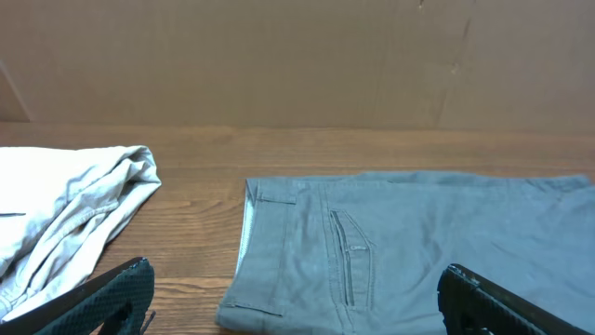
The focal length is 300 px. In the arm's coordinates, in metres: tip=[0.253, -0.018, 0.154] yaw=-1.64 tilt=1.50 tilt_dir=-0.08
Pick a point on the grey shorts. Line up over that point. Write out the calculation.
Grey shorts: at (354, 238)
Where the gripper would land: below the picture
Offset right in the picture ≈ 0.076 m
Offset up in the picture ≈ 0.194 m
Picture right, in the arm's axes = (cos(yaw), sin(yaw)) = (cos(-1.64), sin(-1.64)) = (-0.069, -0.998)
Picture up, in the arm's axes = (-sin(yaw), cos(yaw)) = (0.998, -0.069)
Move = offset right × picture right + offset up × picture up = 0.076 × (-0.069, -0.998) + 0.194 × (0.998, -0.069) = (0.188, -0.089) m
Target = tip + move = (0.253, -0.018) + (0.188, -0.089) = (0.441, -0.107) m
Length of the move = √(0.188² + (-0.089)²) = 0.208 m
Lined up to begin with (within 0.02 m)? 0.208 ≥ 0.02, so no
